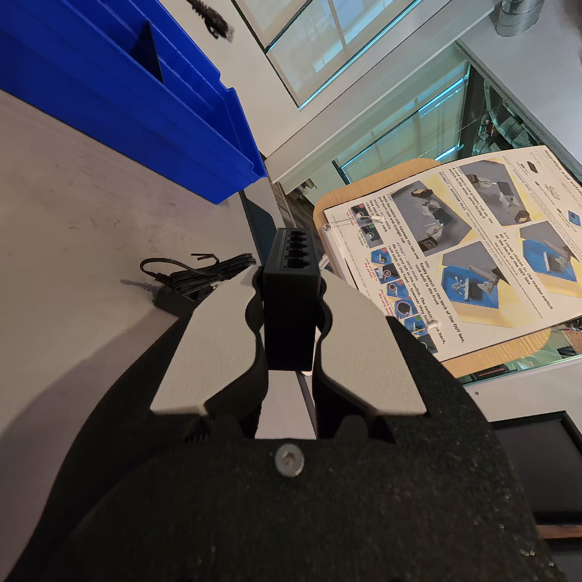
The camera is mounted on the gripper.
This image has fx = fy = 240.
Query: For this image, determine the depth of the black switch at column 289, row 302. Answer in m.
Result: About 0.105 m.
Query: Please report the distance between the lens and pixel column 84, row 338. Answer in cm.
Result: About 18.2 cm from the camera.
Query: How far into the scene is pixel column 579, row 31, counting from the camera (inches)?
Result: 81.0 in.
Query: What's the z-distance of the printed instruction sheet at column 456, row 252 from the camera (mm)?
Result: About 364 mm.
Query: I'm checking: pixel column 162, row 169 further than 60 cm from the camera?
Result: No.
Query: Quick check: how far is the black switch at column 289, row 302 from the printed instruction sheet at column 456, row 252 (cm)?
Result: About 36.4 cm.
